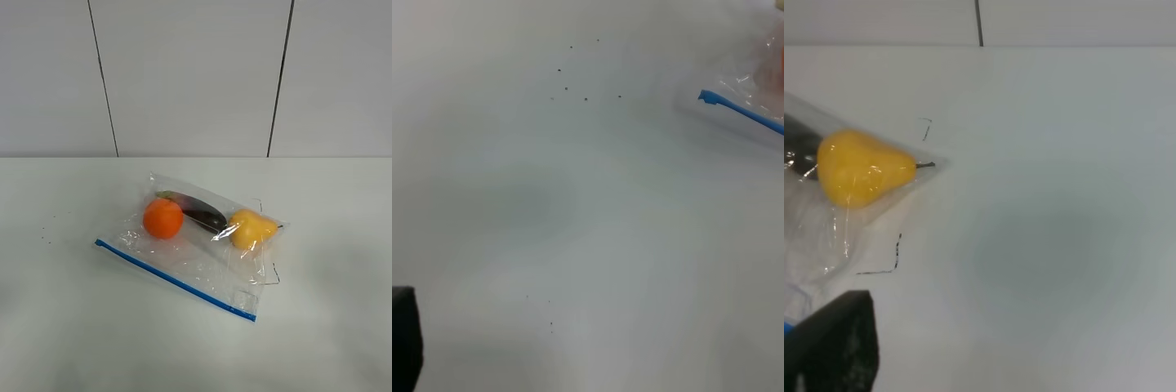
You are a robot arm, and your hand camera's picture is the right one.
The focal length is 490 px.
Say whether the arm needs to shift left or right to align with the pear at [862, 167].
left

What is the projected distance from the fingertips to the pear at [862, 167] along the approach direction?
0.343 meters

